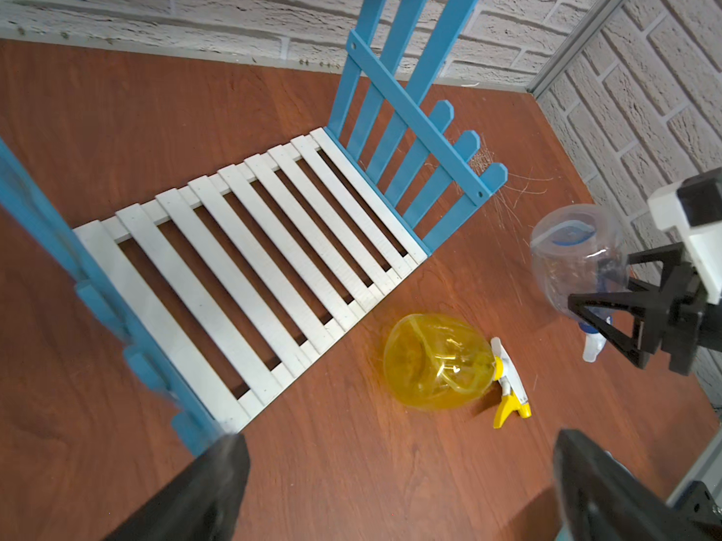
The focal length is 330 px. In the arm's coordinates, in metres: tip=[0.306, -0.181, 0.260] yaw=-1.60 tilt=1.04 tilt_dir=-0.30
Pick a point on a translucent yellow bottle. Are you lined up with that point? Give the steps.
Translucent yellow bottle: pixel (439, 362)
Going straight down, the gripper lands at: (290, 451)
Offset right in the image ≈ 0.109 m
Offset up in the image ≈ 0.065 m
Image right, in the arm's axes = (cos(yaw), sin(yaw)) = (cos(-1.60), sin(-1.60)) = (-0.029, -1.000)
Image up, in the arm's axes = (-sin(yaw), cos(yaw)) = (1.000, -0.029)
Move = offset right · image right + offset up · image up = 0.109 · (-0.029, -1.000) + 0.065 · (1.000, -0.029) = (0.062, -0.111) m
New position = tip + move = (0.306, -0.181) + (0.062, -0.111) = (0.368, -0.292) m
Length of the move = √(0.062² + (-0.111)²) = 0.127 m
Lined up (within 0.02 m)? 0.127 ≥ 0.02, so no
